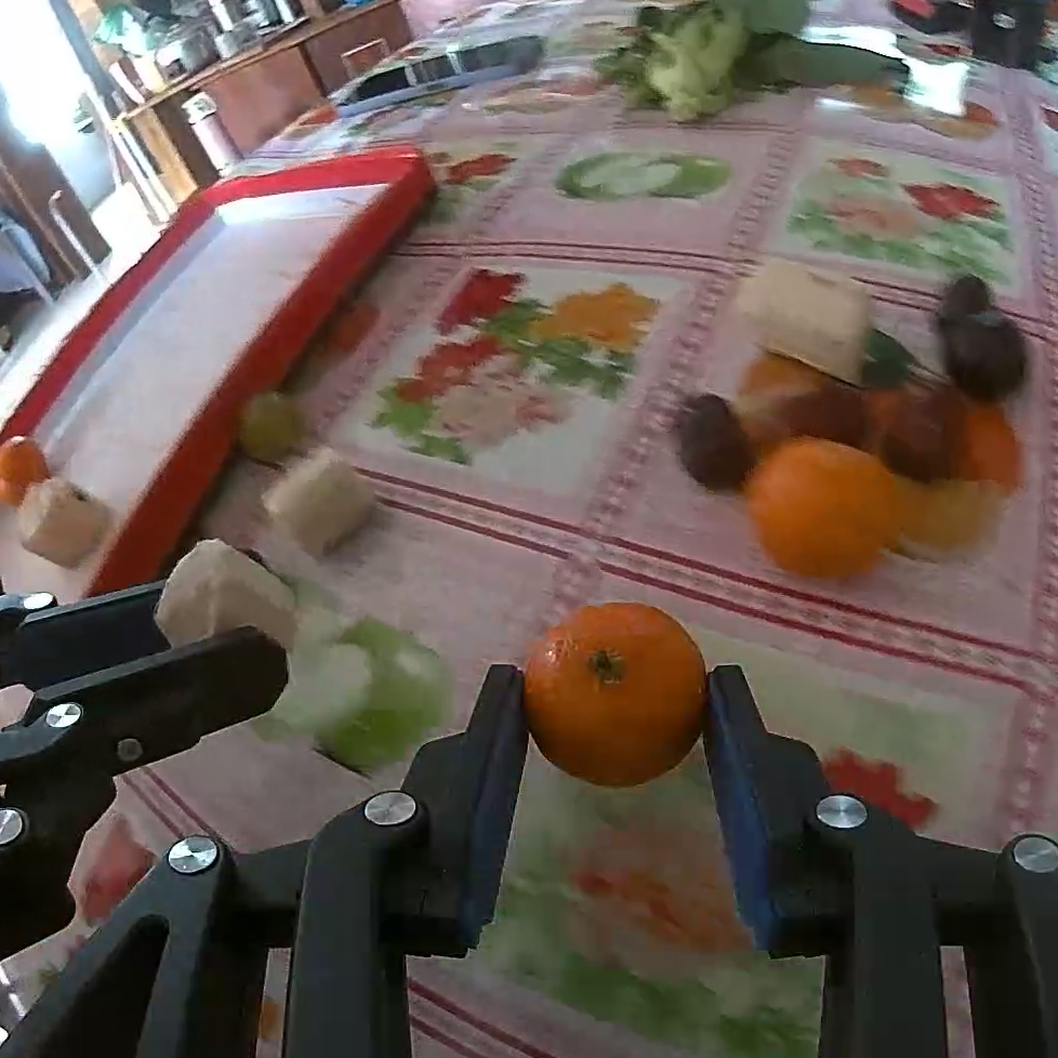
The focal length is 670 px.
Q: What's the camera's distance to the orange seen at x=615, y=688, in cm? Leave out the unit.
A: 10.6
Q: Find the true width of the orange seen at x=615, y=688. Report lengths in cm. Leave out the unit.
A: 3.1
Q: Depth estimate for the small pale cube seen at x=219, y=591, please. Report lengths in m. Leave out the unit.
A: 0.117
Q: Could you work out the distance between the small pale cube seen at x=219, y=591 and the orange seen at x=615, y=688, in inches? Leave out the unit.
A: 3.2
